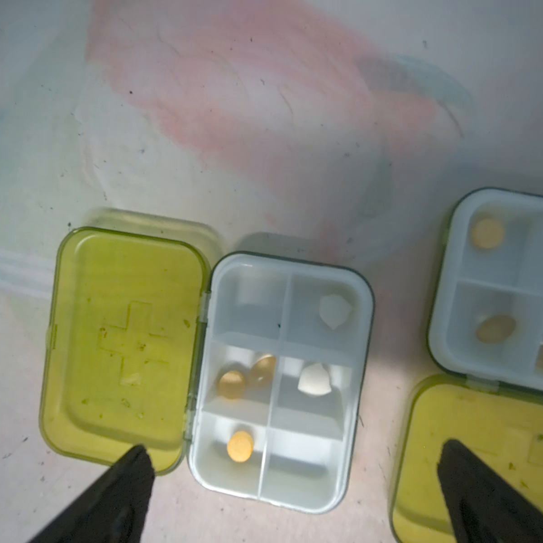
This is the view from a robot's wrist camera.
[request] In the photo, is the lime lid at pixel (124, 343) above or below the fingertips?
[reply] above
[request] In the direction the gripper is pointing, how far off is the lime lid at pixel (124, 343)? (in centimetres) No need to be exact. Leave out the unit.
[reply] 6
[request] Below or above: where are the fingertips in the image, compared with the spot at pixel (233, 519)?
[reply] above
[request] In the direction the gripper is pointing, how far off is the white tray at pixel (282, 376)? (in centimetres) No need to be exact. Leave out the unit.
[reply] 4
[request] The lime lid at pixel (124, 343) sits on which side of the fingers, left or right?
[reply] left
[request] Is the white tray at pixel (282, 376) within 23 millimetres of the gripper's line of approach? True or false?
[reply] true
